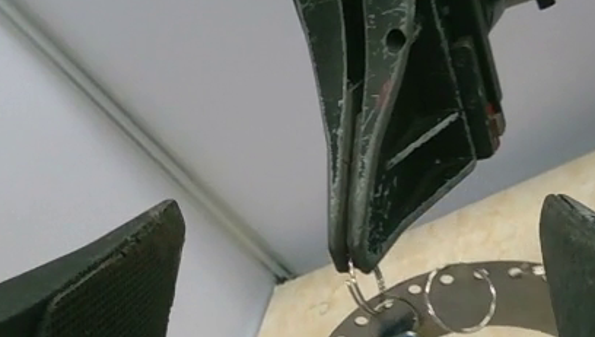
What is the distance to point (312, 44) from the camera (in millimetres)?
239

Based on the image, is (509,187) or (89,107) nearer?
(509,187)

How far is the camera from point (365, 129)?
8.44 inches

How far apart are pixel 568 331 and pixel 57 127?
947 mm

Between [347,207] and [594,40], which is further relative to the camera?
[594,40]

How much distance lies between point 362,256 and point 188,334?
2.776ft

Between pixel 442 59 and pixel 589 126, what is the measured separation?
0.71m

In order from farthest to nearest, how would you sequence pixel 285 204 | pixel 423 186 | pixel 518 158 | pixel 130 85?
pixel 285 204 → pixel 130 85 → pixel 518 158 → pixel 423 186

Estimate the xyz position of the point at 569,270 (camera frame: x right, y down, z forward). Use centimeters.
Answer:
(5.4, 2.0, 12.2)

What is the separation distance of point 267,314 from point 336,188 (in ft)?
2.95

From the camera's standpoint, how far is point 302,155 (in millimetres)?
1013

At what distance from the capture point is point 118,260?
112 mm

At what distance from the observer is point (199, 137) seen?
3.435 feet

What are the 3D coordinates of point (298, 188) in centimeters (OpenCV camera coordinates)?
(0.4, 3.3, 105.7)

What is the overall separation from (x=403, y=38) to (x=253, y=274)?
959 mm

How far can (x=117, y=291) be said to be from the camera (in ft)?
0.36

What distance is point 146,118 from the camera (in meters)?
1.05

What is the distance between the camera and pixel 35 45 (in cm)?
99.5

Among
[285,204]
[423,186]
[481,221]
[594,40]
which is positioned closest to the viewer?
[423,186]

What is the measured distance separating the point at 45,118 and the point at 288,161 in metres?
0.36

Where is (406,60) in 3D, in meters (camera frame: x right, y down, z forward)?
(0.039, -0.038, 0.218)

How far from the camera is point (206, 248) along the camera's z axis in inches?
42.99

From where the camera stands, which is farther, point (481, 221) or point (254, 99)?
point (254, 99)
